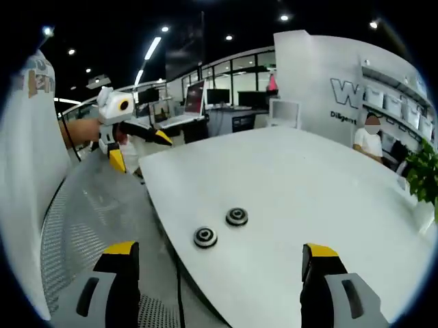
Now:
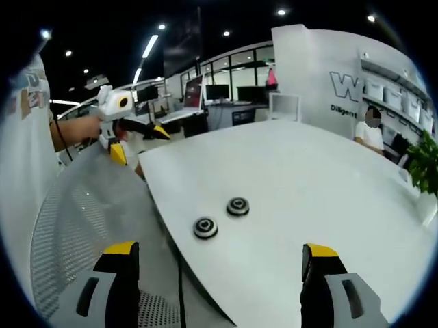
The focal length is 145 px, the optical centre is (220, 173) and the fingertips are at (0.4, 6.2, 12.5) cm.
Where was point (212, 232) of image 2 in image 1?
[212, 241]
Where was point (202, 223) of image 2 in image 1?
[202, 233]
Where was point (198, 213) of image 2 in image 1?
[198, 222]
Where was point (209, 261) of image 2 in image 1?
[208, 270]
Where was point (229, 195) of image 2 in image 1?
[229, 204]
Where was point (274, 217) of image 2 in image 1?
[273, 227]
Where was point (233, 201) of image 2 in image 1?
[232, 211]
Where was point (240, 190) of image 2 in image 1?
[239, 200]
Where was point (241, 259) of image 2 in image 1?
[240, 268]
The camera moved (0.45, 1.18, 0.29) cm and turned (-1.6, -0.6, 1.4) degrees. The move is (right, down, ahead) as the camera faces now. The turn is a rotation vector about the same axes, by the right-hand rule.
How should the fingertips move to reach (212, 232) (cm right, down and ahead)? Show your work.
Match in image 1: (212, 241)
Lens distortion: small
Without the rotation = (212, 241) rotated by (1.6, 0.6, -1.4) degrees = (215, 236)
Shift in y = 236 - 232 = 4 px, too small to triangulate
Depth by eye ~ 21.9 cm
Right of the camera ~ -1.3 cm
Down from the camera ~ 9.5 cm
From the fingertips = (right, down, depth) - fingertips = (-1.3, 9.5, 21.9) - (0.4, 6.2, 12.5) = (-1.7, 3.3, 9.4) cm
Between the fingers? no
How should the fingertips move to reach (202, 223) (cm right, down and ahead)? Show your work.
Match in image 1: (202, 233)
Lens distortion: small
Without the rotation = (202, 233) rotated by (1.6, 0.6, -1.4) degrees = (205, 229)
Shift in y = 229 - 223 = 6 px, too small to triangulate
Depth by eye ~ 23.1 cm
Right of the camera ~ -3.1 cm
Down from the camera ~ 8.5 cm
From the fingertips = (right, down, depth) - fingertips = (-3.1, 8.5, 23.1) - (0.4, 6.2, 12.5) = (-3.5, 2.3, 10.6) cm
Between the fingers? no
